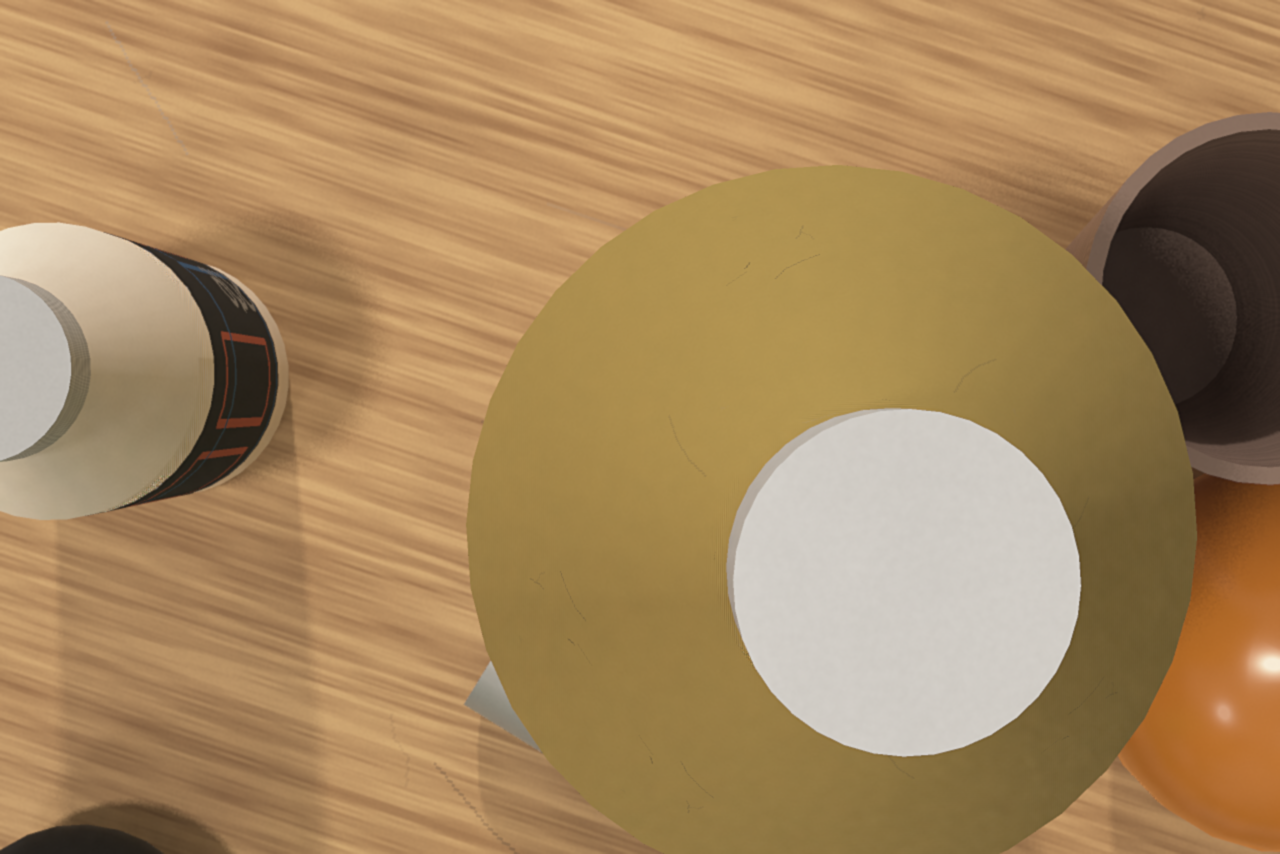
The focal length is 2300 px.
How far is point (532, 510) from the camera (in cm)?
26.1
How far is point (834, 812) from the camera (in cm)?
25.0
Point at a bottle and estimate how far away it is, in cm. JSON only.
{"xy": [831, 522], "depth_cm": 19.9}
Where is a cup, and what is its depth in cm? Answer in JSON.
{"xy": [1205, 285], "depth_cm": 50.5}
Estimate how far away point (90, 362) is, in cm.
37.3
